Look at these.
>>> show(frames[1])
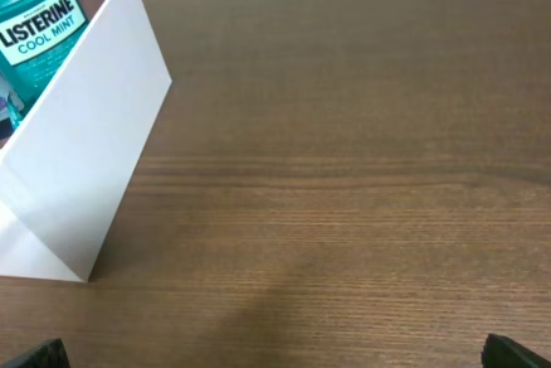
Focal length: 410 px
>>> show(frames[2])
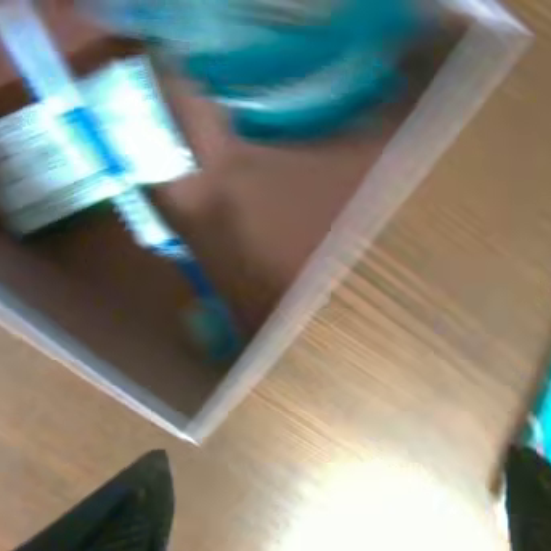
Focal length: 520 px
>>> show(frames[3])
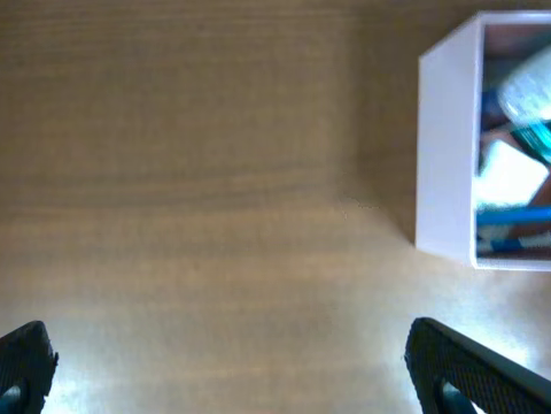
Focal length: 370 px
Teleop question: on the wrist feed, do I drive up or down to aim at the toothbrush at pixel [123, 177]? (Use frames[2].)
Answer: up
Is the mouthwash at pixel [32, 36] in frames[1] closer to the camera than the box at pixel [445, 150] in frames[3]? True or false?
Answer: true
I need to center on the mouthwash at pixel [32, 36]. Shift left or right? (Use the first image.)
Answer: left
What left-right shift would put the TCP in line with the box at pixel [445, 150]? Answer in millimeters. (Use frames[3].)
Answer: 182 right
